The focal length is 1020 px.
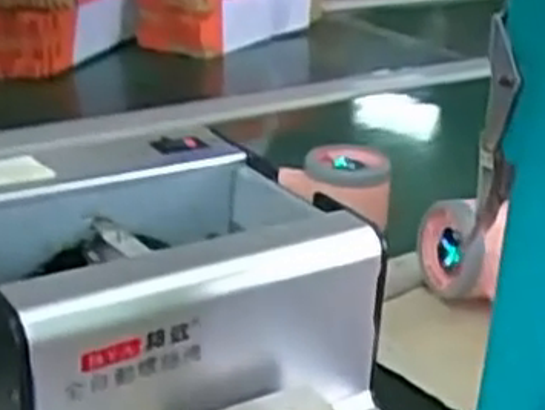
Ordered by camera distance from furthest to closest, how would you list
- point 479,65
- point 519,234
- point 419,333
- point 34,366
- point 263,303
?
1. point 479,65
2. point 419,333
3. point 263,303
4. point 34,366
5. point 519,234

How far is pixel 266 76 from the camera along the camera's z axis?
3.865 ft

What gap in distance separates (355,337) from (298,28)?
35.72 inches

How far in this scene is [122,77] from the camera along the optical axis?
108.8cm

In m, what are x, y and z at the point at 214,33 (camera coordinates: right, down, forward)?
(-0.060, -0.181, 1.086)

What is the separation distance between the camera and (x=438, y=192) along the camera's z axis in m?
1.13

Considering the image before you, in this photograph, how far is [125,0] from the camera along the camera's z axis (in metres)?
1.07

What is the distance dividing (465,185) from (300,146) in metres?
0.24

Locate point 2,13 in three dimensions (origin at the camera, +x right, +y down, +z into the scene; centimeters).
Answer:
(-24.1, -17.3, 95.3)

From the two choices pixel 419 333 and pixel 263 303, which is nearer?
pixel 263 303

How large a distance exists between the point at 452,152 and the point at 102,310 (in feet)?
2.84

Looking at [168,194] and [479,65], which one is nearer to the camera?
[168,194]

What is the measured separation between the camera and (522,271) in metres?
0.25

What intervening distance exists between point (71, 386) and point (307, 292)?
81 millimetres

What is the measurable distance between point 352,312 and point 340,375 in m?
0.02

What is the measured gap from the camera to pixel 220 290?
30.9 cm

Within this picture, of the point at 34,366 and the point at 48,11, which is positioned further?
the point at 48,11

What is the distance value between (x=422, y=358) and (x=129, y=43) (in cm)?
66.4

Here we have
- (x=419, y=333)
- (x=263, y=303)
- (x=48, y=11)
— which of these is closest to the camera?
(x=263, y=303)

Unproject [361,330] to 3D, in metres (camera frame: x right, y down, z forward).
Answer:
(0.030, 0.043, 0.344)

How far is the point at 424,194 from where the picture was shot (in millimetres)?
1125

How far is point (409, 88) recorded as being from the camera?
1.04 meters

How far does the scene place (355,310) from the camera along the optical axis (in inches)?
13.37
